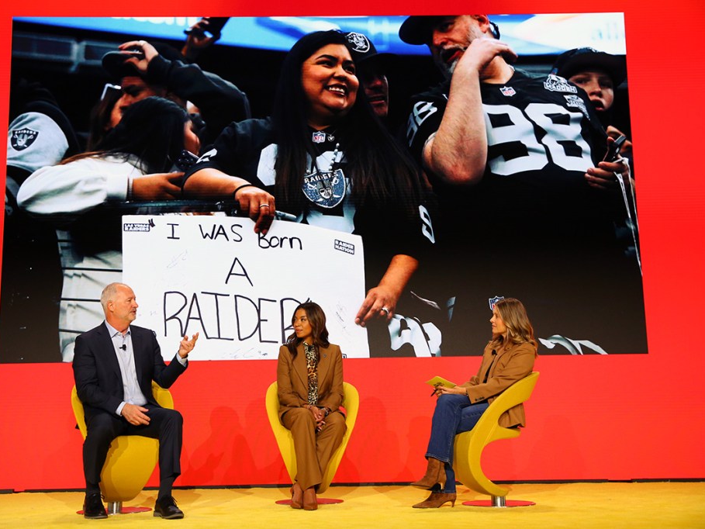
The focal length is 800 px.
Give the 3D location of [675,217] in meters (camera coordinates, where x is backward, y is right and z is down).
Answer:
(-5.02, 2.01, -0.29)

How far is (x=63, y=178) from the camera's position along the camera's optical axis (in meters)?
4.90

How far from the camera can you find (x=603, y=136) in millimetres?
5103

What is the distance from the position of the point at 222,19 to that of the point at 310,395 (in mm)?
2546

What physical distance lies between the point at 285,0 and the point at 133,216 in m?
1.70

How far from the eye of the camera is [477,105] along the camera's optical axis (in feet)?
16.7

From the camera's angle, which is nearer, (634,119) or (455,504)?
(455,504)

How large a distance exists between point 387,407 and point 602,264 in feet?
5.22

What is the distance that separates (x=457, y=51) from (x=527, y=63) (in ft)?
1.50

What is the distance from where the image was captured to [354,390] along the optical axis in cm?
421

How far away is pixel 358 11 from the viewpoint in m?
5.17

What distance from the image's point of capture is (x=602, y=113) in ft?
16.9

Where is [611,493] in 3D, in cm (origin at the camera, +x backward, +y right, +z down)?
(-421, 136, 120)

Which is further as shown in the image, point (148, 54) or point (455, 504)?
point (148, 54)

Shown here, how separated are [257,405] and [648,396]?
92.3 inches

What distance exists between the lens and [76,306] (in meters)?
4.79

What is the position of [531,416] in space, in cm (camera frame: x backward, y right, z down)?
(-477, 107, 90)

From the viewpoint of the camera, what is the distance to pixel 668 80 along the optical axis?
514 cm

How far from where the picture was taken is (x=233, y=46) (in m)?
5.10

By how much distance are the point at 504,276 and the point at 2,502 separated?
10.2ft
